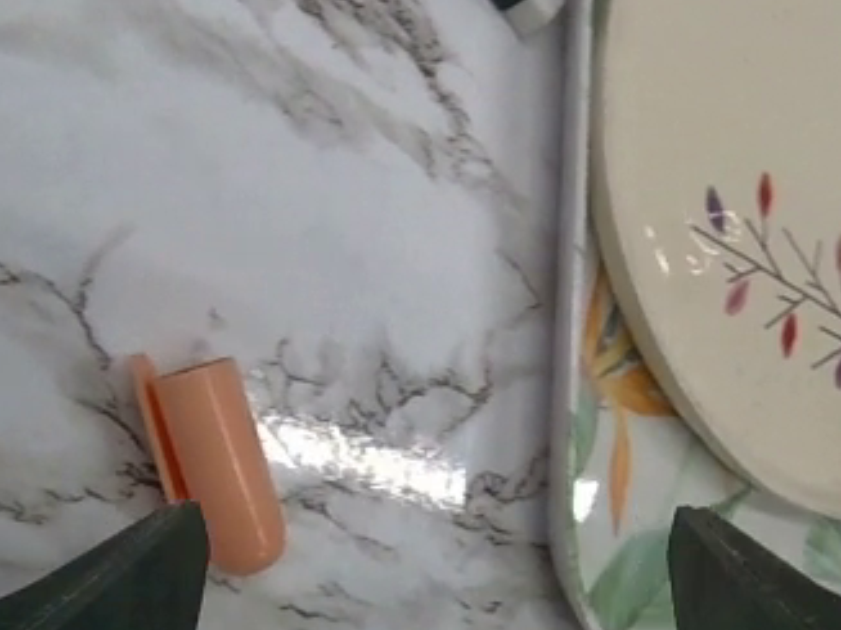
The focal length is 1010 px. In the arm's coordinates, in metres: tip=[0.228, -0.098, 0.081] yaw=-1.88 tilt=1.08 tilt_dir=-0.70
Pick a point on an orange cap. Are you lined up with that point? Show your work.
Orange cap: pixel (196, 410)
Where the gripper would land if lowered straight down: (290, 526)
Error right in the picture ≈ -0.019 m
Error up in the picture ≈ 0.021 m
Picture right, in the arm's axes = (cos(yaw), sin(yaw)) = (cos(-1.88), sin(-1.88)) = (-0.304, -0.953)
Picture up, in the arm's axes = (-sin(yaw), cos(yaw)) = (0.953, -0.304)
Move = error right * picture right + error up * picture up = -0.019 * (-0.304, -0.953) + 0.021 * (0.953, -0.304) = (0.026, 0.012) m
Goal = tip + move = (0.228, -0.098) + (0.026, 0.012) = (0.254, -0.086) m
Distance to move = sqrt(0.026^2 + 0.012^2) = 0.029 m
Lined up (within 0.02 m)? 0.029 >= 0.02, so no
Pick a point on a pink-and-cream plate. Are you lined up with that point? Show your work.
Pink-and-cream plate: pixel (824, 222)
Where the gripper would land if lowered straight down: (290, 526)
Error right in the picture ≈ 0.170 m
Error up in the picture ≈ 0.086 m
Picture right, in the arm's axes = (cos(yaw), sin(yaw)) = (cos(-1.88), sin(-1.88)) = (-0.304, -0.953)
Picture up, in the arm's axes = (-sin(yaw), cos(yaw)) = (0.953, -0.304)
Move = error right * picture right + error up * picture up = 0.170 * (-0.304, -0.953) + 0.086 * (0.953, -0.304) = (0.030, -0.188) m
Goal = tip + move = (0.228, -0.098) + (0.030, -0.188) = (0.258, -0.286) m
Distance to move = sqrt(0.030^2 + (-0.188)^2) = 0.190 m
Lined up (within 0.02 m)? 0.190 >= 0.02, so no
